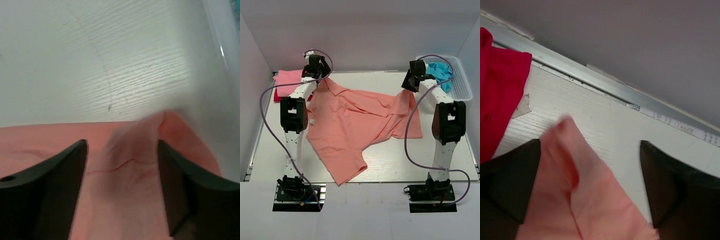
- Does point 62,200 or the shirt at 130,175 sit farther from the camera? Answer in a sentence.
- Given point 62,200 and the shirt at 130,175, the farther one from the lens is the shirt at 130,175.
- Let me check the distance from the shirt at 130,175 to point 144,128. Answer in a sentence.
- As the crow flies, the shirt at 130,175 to point 144,128 is 0.060 m.
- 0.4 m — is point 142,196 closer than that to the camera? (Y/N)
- Y.
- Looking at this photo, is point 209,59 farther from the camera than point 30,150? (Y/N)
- N.
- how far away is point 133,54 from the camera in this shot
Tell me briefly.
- Along the camera's viewing axis, point 133,54 is 0.228 m out.
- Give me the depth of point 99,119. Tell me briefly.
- The z-distance from the camera to point 99,119 is 0.250 m.
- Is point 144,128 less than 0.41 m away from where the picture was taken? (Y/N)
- Y.
